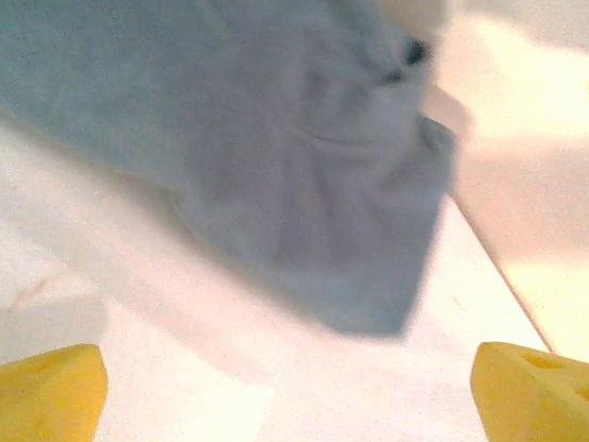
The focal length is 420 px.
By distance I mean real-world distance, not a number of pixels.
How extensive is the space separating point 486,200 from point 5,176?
1.042 ft

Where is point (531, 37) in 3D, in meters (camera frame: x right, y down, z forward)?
(0.126, -0.098, 0.222)

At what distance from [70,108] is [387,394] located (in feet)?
0.770

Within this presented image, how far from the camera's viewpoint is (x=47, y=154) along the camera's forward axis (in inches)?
5.51

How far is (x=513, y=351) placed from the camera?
0.281 ft

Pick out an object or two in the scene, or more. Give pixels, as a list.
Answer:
- t-shirt (260, 136)

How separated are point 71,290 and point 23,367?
68 mm

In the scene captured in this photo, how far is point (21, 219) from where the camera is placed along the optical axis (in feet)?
0.438

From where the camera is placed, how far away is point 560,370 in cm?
7.7

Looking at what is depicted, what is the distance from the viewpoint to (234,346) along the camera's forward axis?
0.187 meters

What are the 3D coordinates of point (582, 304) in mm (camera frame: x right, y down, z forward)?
(264, 76, 390)

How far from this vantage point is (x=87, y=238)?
147 mm

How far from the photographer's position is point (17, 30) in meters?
0.124

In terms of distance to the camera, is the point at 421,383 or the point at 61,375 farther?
the point at 421,383

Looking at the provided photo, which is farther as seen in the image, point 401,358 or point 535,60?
point 401,358

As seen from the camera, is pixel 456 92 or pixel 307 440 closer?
pixel 307 440

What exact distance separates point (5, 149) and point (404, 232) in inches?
6.89

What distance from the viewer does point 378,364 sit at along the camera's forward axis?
0.259 m
